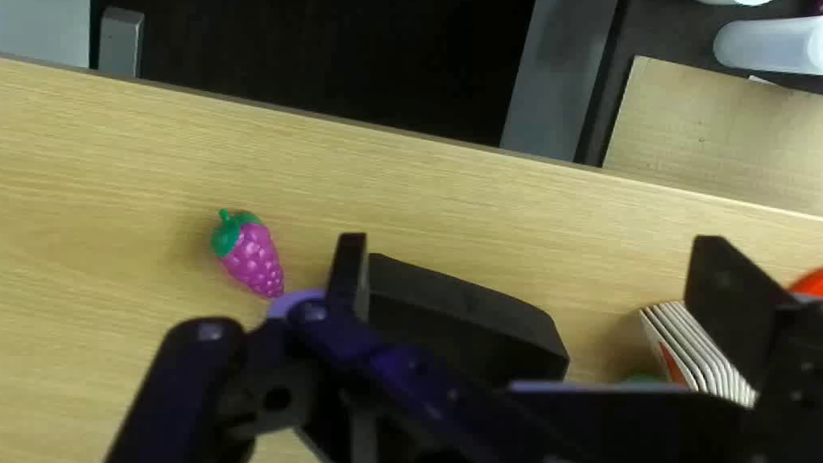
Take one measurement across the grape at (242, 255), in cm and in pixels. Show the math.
Actual size ≈ 4.0 cm
Edges: (221, 264), (274, 243)
Size in pixels = sqrt((274 - 221)^2 + (264 - 243)^2) = 57 px
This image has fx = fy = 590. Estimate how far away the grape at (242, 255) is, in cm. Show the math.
Distance from the camera = focal length * actual size / size in pixels = 590 * 4.0 / 57 = 41.4 cm
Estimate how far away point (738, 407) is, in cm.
9.2
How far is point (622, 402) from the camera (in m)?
0.094
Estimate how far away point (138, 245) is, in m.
0.476
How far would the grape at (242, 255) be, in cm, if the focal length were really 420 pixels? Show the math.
Distance from the camera = focal length * actual size / size in pixels = 420 * 4.0 / 57 = 29.5 cm
